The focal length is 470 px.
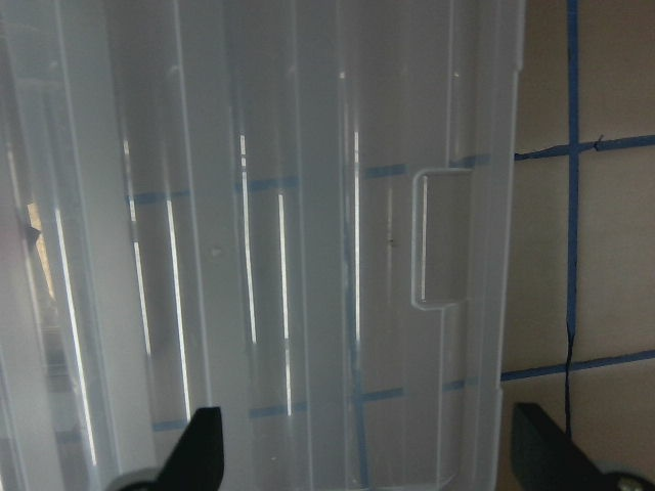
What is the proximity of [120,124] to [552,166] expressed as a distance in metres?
0.416

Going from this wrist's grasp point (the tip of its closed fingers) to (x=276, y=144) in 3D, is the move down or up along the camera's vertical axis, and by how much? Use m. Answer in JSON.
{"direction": "up", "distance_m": 0.152}

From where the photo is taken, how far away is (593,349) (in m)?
0.521

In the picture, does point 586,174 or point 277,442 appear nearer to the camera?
point 586,174

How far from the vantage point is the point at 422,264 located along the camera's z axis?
0.483 meters

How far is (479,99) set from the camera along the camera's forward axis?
453mm

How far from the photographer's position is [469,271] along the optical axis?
0.489m

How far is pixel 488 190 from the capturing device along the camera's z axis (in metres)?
0.473

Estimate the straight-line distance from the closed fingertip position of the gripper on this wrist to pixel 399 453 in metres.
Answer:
0.414

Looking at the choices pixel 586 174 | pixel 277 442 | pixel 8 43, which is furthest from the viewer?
pixel 277 442

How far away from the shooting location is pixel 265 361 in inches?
19.34

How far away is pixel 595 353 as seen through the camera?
523 millimetres

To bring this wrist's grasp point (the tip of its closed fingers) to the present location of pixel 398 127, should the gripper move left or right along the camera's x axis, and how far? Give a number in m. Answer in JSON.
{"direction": "right", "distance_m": 0.051}

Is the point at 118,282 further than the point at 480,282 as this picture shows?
No

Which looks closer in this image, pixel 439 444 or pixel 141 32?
pixel 141 32

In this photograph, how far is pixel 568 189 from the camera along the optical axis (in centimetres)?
47.9

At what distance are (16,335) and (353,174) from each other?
0.362 meters

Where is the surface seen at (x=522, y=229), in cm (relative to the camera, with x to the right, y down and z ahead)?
(19.3, -1.3, 48.5)

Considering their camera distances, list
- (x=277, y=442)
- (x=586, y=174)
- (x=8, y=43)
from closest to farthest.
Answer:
(x=8, y=43) < (x=586, y=174) < (x=277, y=442)

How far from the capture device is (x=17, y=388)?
1.541 feet

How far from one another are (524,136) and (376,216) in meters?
0.165

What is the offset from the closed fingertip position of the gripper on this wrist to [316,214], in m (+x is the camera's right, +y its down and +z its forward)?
(-0.027, -0.088, 0.303)

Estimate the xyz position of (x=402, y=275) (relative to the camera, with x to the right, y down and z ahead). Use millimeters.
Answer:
(71, 34, 484)

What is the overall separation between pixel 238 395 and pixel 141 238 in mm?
190

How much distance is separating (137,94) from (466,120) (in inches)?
12.05

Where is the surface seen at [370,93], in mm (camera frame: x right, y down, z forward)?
(35, -139, 443)

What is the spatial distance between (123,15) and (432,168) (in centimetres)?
31.1
